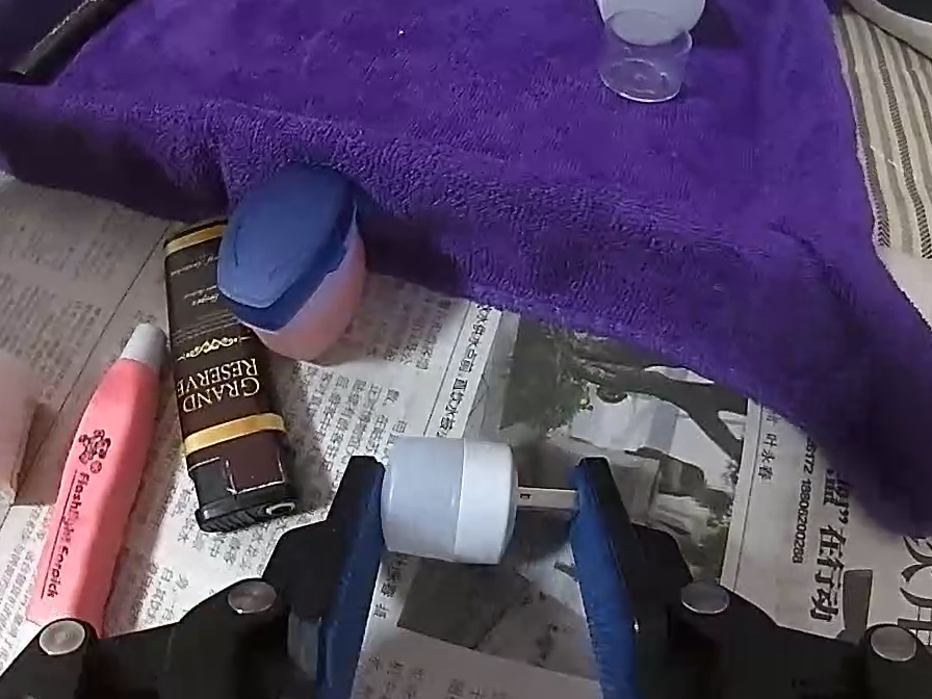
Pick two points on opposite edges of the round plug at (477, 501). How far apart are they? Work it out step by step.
Real span ~ 2.3 cm
Endpoints: (472, 564), (482, 440)
Span in the image = sqrt((482 - 472)**2 + (564 - 440)**2) = 124 px
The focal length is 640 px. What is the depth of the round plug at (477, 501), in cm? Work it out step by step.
Depth = focal length * real span / span in the image = 640 * 2.3 / 124 = 11.9 cm
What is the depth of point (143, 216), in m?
0.170
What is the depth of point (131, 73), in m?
0.203
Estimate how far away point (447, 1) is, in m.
0.217
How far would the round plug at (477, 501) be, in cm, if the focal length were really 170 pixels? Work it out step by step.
Depth = focal length * real span / span in the image = 170 * 2.3 / 124 = 3.2 cm
